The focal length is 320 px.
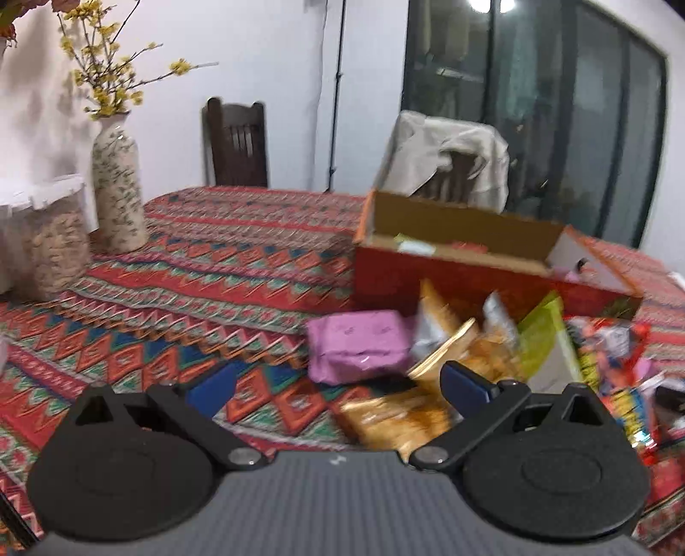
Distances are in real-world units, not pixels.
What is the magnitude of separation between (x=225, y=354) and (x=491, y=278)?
0.735 feet

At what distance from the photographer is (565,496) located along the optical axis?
3.7cm

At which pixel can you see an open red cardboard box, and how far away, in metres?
(449, 278), 0.255 metres

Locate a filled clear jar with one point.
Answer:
(47, 239)

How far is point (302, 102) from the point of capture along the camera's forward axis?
1.445 metres

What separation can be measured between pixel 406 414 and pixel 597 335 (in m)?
0.170

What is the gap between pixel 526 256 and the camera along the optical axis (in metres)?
0.454

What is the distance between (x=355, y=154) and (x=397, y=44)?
2.517ft

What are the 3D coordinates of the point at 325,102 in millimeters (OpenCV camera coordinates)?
(-75, -1011, 1563)

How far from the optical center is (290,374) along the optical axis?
22.2cm

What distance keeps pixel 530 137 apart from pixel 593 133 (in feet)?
1.764

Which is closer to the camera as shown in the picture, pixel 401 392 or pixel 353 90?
pixel 401 392

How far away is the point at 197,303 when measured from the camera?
287 millimetres

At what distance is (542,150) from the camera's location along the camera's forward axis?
74.83 inches

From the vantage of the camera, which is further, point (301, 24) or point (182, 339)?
point (301, 24)

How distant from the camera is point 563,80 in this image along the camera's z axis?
143.4 centimetres

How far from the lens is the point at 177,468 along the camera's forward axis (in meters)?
0.049

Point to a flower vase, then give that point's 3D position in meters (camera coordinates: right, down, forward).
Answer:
(117, 188), at (-0.285, -0.125, 0.327)

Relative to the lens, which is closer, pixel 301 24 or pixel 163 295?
pixel 163 295

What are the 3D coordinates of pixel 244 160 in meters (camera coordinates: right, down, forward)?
(-0.308, -0.406, 0.955)
